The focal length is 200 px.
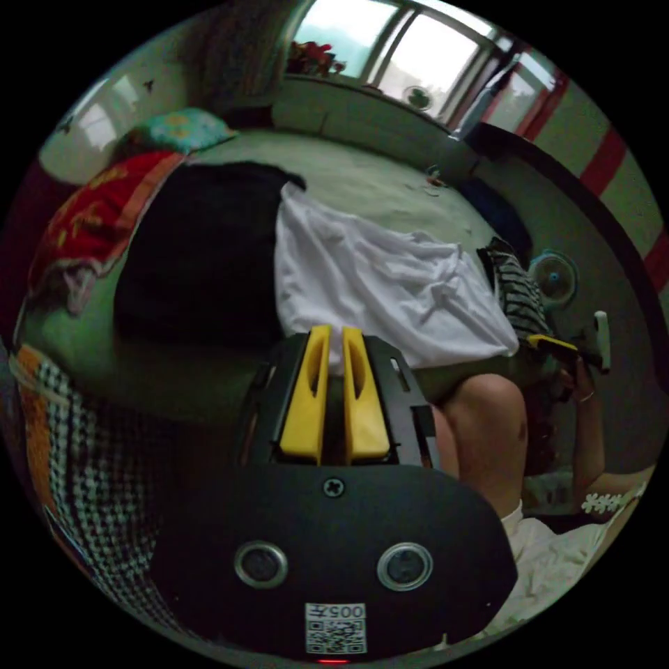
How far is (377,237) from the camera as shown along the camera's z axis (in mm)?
512

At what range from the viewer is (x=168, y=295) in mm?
217

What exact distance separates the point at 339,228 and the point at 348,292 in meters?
0.191

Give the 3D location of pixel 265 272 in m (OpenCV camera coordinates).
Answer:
(-0.121, -0.109, 0.300)

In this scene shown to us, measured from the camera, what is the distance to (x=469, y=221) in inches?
37.90

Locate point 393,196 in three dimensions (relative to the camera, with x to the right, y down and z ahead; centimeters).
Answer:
(24.7, -64.4, 72.8)

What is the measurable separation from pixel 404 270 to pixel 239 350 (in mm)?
444

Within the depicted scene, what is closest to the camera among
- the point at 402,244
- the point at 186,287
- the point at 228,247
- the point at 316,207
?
the point at 186,287

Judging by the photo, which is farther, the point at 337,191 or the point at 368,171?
the point at 368,171

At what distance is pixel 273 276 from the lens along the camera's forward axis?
30.8cm

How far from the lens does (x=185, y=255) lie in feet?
0.777

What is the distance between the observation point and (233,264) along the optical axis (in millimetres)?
271

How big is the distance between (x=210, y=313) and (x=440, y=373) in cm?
47.7

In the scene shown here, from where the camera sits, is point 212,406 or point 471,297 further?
point 471,297

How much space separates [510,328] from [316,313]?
2.037 feet

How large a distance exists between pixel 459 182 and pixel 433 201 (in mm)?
1227

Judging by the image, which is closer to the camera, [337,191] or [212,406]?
[212,406]

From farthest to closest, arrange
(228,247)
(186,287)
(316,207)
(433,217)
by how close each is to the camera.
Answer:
(433,217) → (316,207) → (228,247) → (186,287)

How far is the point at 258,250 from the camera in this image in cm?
29.7

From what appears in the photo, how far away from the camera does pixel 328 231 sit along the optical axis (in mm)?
425

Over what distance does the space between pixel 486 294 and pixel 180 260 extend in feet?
2.709

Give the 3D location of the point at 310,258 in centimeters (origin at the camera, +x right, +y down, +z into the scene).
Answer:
(-5.6, -15.8, 36.7)

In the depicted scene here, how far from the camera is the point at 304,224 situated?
0.373 metres
